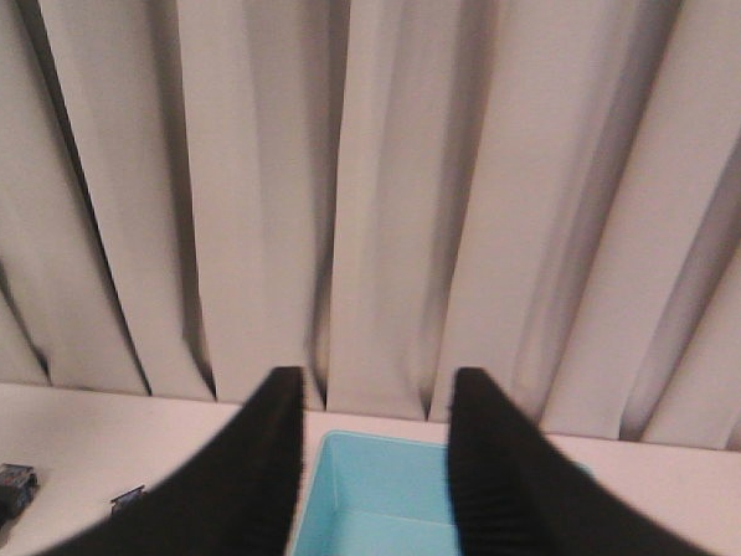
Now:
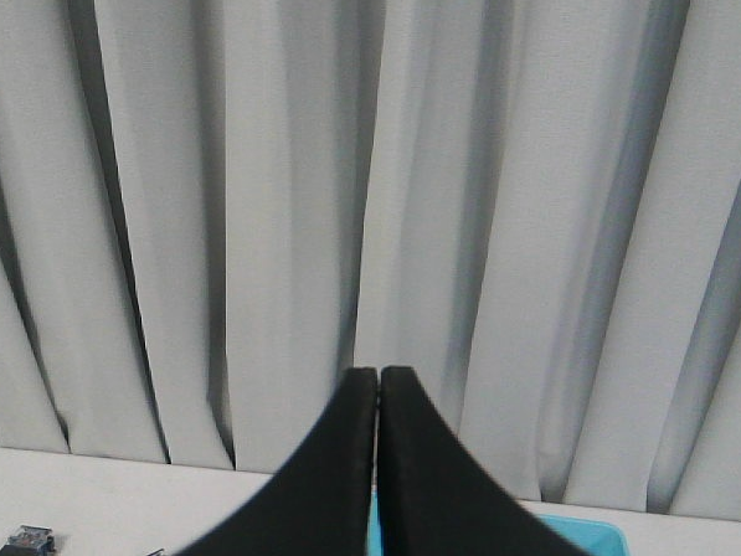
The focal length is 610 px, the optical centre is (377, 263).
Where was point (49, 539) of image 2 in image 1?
[30, 476]
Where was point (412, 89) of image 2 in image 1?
[387, 14]
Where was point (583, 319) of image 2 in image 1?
[567, 258]
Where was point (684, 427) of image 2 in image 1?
[662, 361]
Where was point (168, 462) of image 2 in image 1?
[148, 393]
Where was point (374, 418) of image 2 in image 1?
on the gripper
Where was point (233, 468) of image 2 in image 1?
[214, 399]
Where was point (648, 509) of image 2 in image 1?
[620, 437]
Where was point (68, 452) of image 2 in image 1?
[49, 385]
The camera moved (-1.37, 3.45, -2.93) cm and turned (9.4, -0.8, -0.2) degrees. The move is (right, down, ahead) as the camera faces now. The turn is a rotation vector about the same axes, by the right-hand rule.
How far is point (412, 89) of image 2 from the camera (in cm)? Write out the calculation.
Same point in image 1: (387, 14)
Lens distortion: small
Corrected for the turn = (387, 14) rotated by (-9.4, 0.8, 0.2) degrees = (395, 124)
Shift in y = 124 - 89 = 35 px
Pixels from centre = 124 - 263 = -139 px
Depth = (focal length * move down - pixels from centre * move ahead) / shift = (610 * 3.45 - (-139) * (-2.93)) / 35 = (2104.5 - 407.27) / 35 = 1697.23 / 35 = 48.5 cm
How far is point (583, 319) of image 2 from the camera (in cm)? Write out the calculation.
Same point in image 1: (567, 258)
Lens distortion: small
Corrected for the turn = (567, 258) rotated by (-9.4, 0.8, 0.2) degrees = (579, 360)
Shift in y = 360 - 319 = 41 px
Pixels from centre = 360 - 263 = 97 px
Depth = (focal length * move down - pixels from centre * move ahead) / shift = (610 * 3.45 - 97 * (-2.93)) / 41 = (2104.5 - (-284.21)) / 41 = 2388.71 / 41 = 58.3 cm
